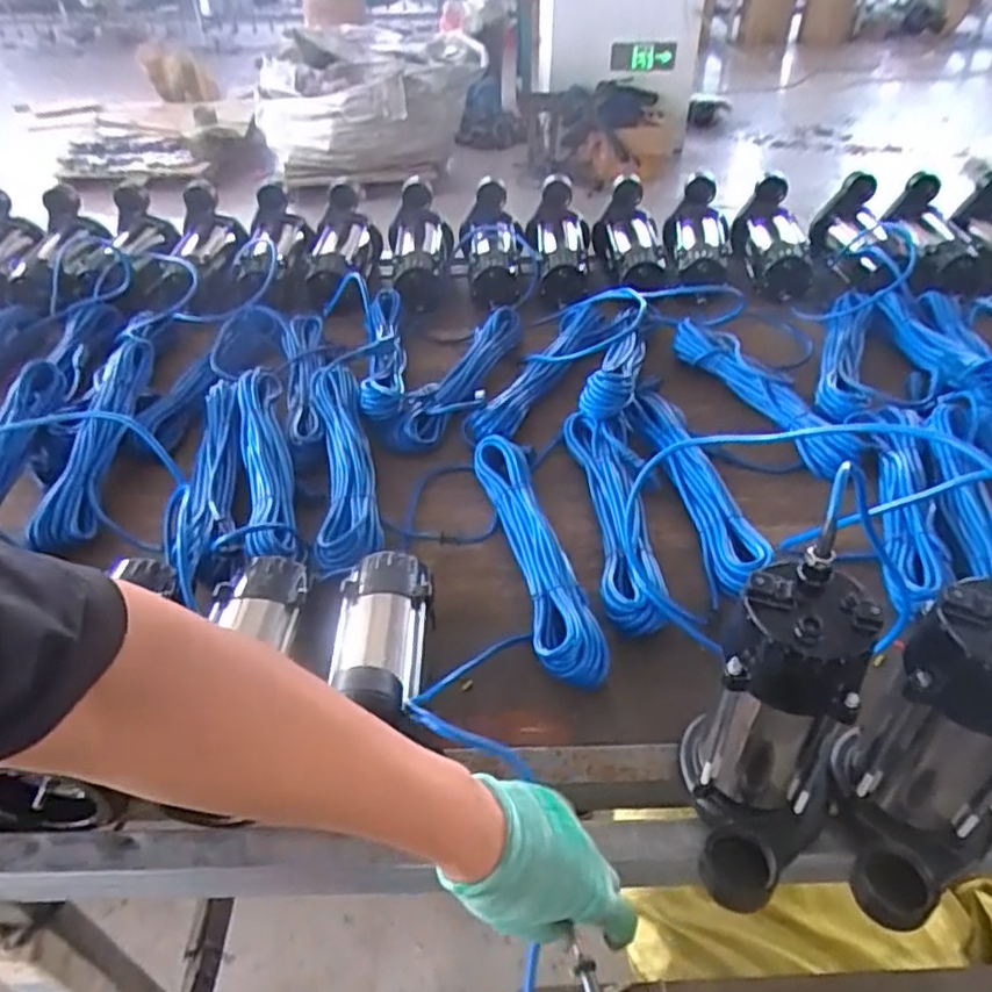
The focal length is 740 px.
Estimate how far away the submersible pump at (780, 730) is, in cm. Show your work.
Edge pixels: (820, 554), (716, 901)
Actual span ≈ 26.3 cm
Span in pixels = √((820 - 716)² + (901 - 554)²) = 362 px
Distance = focal length × actual span / span in pixels = 740 × 26.3 / 362 = 53.8 cm
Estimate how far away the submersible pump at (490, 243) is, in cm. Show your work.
Edge pixels: (490, 177), (490, 309)
Actual span ≈ 22.9 cm
Span in pixels = 309 - 177 = 132 px
Distance = focal length × actual span / span in pixels = 740 × 22.9 / 132 = 128.4 cm
